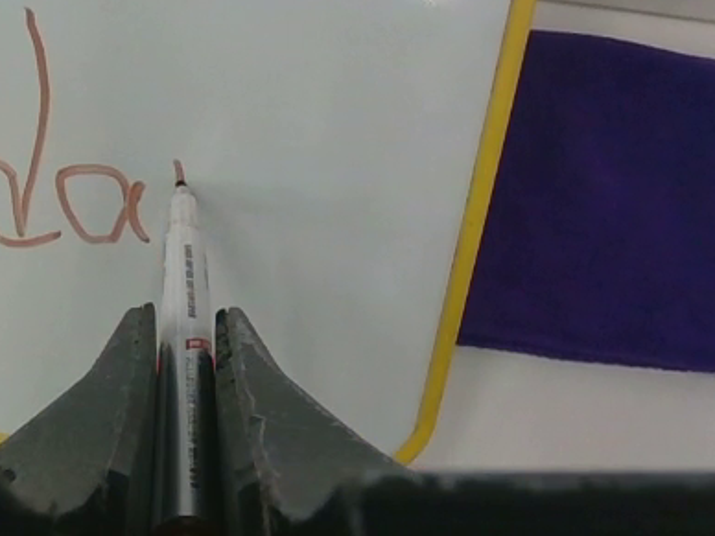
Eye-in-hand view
sensor-to-point at (4,380) distance	9.3 inches
the point at (415,398) z distance from camera	10.1 inches
estimated depth of the point at (233,461)	3.5 inches
depth difference (the point at (616,6) farther than the point at (393,91))	8.0 inches
the point at (603,253) distance to camera	13.4 inches
depth to the point at (135,113)	8.1 inches
